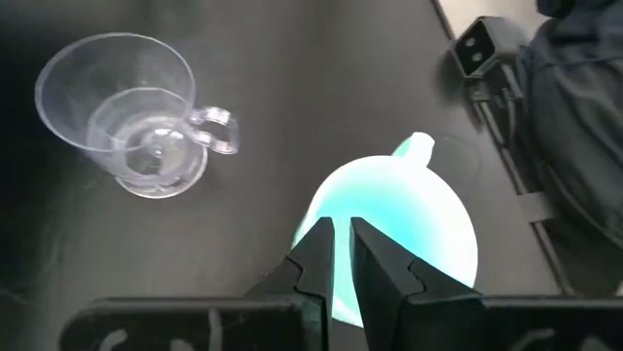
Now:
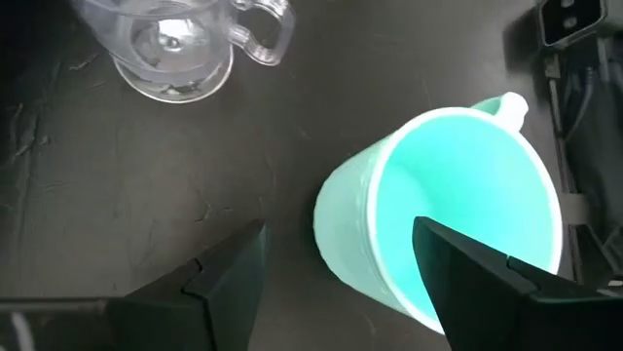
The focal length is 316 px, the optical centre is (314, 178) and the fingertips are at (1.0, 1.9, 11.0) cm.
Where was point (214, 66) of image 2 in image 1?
[192, 162]
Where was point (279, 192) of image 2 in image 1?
[262, 253]
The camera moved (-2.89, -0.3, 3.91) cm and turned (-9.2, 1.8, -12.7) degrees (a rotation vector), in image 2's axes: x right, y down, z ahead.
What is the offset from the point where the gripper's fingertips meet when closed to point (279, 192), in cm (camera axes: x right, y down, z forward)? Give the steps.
In image 1: (262, 253)
Lens distortion: small
With the camera's turn undone = (262, 253) rotated by (9.2, -1.8, 12.7) degrees = (244, 188)
Shift in x = 244 - 279 = -35 px
Pixels from centre = 244 - 314 = -70 px
Depth = (focal length · move right - pixels from centre · move ahead) / shift = (316 · (-2.89) - (-70) · 3.91) / (-35) = (-913.24 - (-273.7)) / (-35) = -639.54 / (-35) = 18.3 cm
Right of the camera = (x - centre x) · depth / focal length = (279 - 314) · 18.3 / 316 = -2.0 cm
Down from the camera = (y - centre y) · depth / focal length = (192 - 178) · 18.3 / 316 = 0.8 cm
From the fingertips = (right, down, depth) - fingertips = (-2.0, 0.8, 18.3) - (1.0, 1.9, 11.0) = (-3.0, -1.1, 7.3) cm
If I closed now, would that point be between the fingertips? no
